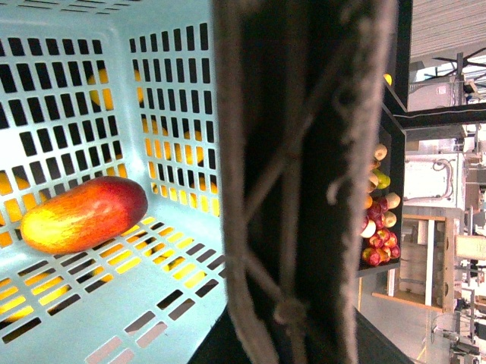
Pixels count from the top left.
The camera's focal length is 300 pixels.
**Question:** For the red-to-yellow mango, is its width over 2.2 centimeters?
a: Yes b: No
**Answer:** a

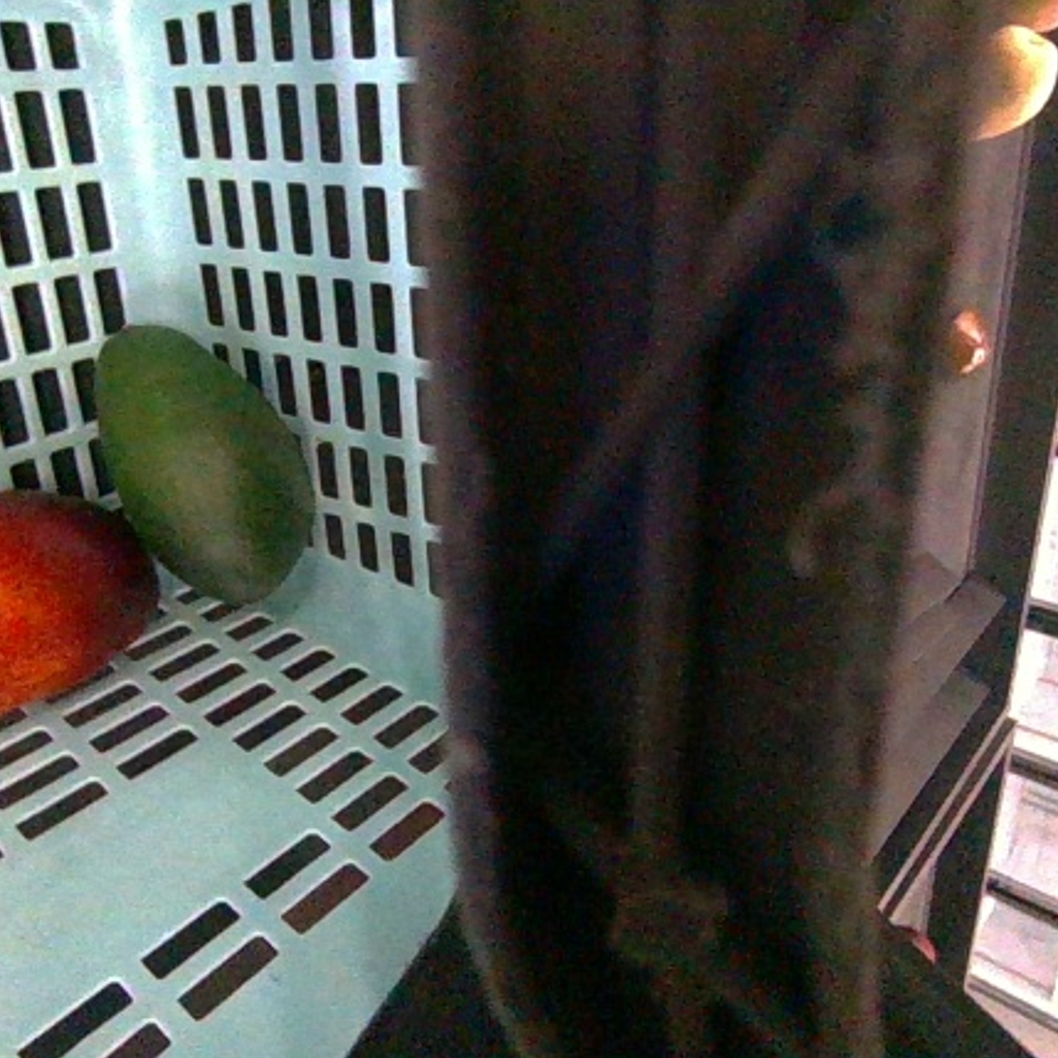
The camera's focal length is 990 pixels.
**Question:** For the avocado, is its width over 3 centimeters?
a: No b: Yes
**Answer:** b

